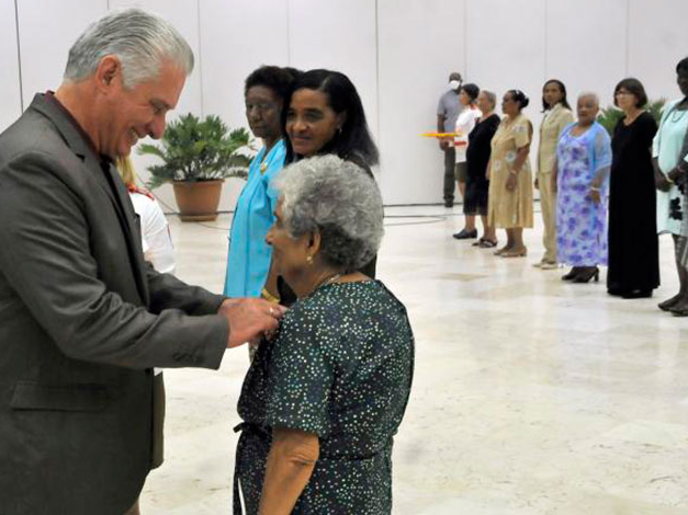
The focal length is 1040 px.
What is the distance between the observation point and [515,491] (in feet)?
13.4

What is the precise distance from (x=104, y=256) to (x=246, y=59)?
616 inches

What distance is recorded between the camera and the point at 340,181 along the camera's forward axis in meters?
2.06

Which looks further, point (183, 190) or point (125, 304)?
point (183, 190)

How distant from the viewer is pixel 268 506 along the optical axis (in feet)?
6.58

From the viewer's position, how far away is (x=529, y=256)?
37.4 feet

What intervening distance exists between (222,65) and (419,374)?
12.0 m

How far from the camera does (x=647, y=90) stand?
19.5 metres

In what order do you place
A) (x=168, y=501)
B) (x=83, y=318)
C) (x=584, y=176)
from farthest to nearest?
1. (x=584, y=176)
2. (x=168, y=501)
3. (x=83, y=318)

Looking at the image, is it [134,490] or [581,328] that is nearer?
[134,490]

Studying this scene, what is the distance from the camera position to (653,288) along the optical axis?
8.82 meters

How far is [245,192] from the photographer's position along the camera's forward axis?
3753 mm

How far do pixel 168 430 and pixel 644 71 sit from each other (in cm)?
1642

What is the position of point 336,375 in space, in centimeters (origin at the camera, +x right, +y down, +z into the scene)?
(-1, 22, 197)

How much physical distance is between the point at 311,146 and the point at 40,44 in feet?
45.0

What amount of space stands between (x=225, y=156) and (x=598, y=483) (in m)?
12.2

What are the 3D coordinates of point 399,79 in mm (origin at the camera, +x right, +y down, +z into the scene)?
(956, -3048, 17792)

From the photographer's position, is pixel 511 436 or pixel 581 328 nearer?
pixel 511 436

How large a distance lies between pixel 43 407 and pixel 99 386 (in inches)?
4.5

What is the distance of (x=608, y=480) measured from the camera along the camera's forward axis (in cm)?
419

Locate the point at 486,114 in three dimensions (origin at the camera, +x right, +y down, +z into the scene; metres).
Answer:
(1.66, -1.66, 12.11)

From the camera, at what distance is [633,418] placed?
16.7ft

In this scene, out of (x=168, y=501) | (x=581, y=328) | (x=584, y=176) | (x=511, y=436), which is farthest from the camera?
(x=584, y=176)
